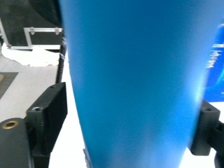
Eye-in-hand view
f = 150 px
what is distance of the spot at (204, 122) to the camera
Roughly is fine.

Approximately 7 cm

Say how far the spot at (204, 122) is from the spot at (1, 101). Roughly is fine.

Approximately 140 cm

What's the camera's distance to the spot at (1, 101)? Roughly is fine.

Approximately 113 cm

